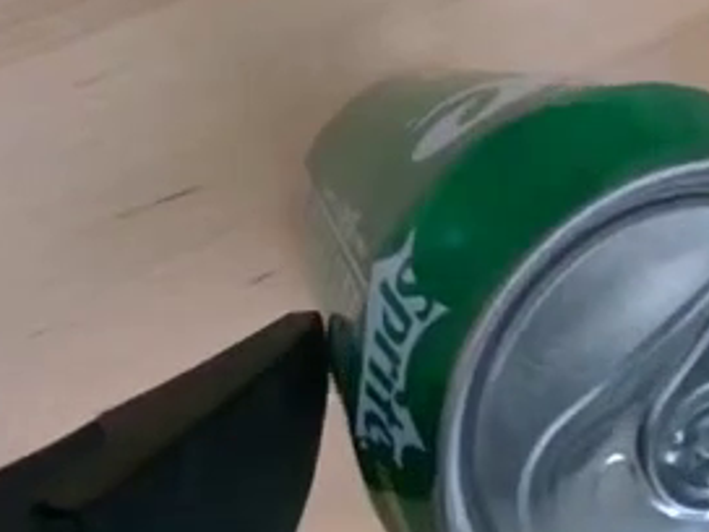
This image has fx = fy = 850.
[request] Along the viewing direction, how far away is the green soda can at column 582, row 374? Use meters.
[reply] 0.09 m.
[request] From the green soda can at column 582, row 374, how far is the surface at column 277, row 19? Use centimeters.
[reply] 13 cm.
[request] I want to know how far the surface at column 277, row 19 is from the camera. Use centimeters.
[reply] 20 cm.
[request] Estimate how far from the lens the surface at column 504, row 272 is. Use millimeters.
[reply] 83 mm.
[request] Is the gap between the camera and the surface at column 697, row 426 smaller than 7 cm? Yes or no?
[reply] No.
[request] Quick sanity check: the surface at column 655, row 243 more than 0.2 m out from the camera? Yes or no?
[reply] No.
